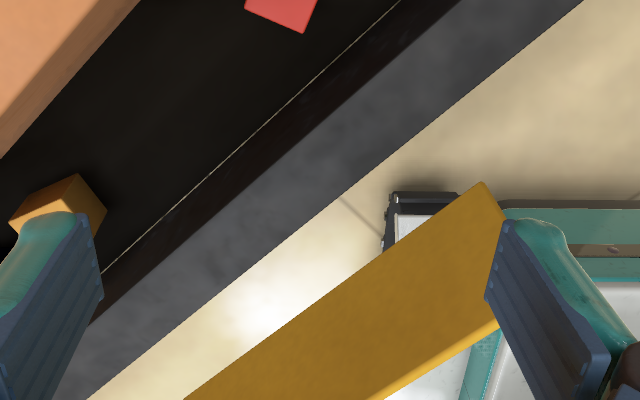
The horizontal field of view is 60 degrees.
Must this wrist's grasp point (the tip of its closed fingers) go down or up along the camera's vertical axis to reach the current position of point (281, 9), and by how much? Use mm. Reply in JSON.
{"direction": "up", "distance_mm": 159}

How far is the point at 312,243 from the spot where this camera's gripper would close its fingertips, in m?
0.61

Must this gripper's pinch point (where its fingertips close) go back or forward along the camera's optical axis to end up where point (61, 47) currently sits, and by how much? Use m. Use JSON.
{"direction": "forward", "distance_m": 0.033}

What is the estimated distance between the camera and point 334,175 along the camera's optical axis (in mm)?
443

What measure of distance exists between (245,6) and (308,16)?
48mm

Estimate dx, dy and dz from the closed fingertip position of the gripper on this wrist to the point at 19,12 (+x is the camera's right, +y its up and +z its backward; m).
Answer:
(-0.081, 0.067, -0.022)

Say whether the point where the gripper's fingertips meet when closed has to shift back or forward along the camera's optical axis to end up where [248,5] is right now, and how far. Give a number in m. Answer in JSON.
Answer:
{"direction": "forward", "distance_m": 0.283}

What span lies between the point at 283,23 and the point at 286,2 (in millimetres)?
16

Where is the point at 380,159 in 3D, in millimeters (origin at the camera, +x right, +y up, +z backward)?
(48, 32, -437)

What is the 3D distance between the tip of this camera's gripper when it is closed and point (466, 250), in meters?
0.12

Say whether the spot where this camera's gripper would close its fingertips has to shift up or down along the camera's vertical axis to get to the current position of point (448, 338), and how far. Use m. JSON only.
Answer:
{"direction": "down", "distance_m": 0.040}

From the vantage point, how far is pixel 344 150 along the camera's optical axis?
43.1 centimetres

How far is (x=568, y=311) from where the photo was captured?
0.10m

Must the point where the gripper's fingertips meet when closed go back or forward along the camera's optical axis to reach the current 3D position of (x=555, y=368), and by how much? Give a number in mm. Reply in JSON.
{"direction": "back", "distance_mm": 30}

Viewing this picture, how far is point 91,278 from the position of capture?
0.13 metres

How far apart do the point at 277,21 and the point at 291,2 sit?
18mm

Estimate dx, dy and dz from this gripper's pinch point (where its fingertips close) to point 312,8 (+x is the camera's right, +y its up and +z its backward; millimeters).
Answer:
(-1, 160, -287)

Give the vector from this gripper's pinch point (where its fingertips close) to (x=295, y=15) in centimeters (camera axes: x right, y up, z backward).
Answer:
(-1.4, 15.6, -28.9)

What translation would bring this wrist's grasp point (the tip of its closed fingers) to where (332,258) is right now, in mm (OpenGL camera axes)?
(23, -68, -629)

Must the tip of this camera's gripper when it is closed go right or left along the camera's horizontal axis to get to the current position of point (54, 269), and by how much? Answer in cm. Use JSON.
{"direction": "left", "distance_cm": 4.8}
